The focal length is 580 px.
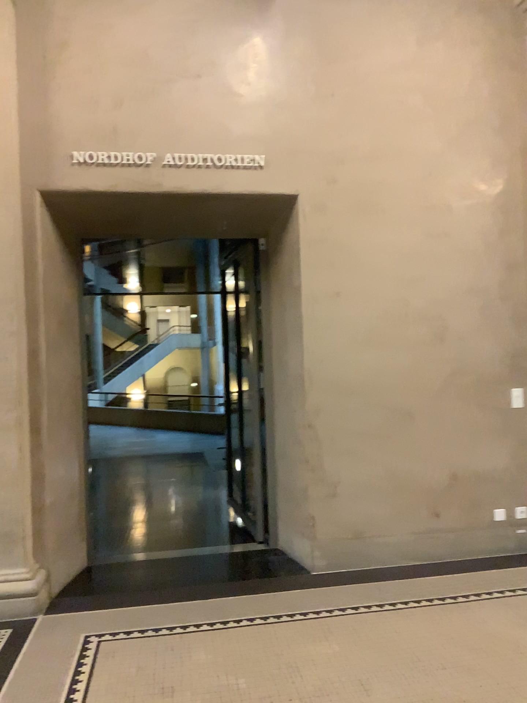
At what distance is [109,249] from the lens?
15.6ft

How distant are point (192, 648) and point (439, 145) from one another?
374cm

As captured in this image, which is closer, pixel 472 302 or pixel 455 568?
pixel 455 568

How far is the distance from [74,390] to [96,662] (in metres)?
1.98

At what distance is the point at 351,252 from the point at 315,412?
1.18 meters

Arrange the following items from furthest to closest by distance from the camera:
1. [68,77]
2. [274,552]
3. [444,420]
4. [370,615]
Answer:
[274,552] > [444,420] > [68,77] > [370,615]

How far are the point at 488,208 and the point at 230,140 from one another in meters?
1.99

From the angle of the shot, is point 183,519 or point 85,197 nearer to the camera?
point 85,197

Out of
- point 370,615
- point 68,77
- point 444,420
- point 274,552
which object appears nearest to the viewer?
point 370,615

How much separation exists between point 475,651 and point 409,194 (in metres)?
2.98

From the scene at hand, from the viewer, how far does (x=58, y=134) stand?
394 cm

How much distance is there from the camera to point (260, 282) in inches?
185

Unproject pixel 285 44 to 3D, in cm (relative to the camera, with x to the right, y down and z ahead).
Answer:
(17, -215, 420)

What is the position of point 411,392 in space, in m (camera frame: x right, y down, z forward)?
(1.10, 0.36, 4.29)

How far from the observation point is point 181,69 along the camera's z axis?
4.07 m

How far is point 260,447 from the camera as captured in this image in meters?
4.78

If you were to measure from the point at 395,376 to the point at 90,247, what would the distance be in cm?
255

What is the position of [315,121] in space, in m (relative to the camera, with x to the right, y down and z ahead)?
(0.38, -1.61, 4.21)

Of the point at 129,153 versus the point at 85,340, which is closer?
the point at 129,153

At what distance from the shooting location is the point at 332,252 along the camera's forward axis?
420cm

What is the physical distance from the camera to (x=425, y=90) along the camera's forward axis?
4332 millimetres

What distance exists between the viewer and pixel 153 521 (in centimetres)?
476

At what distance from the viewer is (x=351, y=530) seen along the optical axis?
4.20 metres
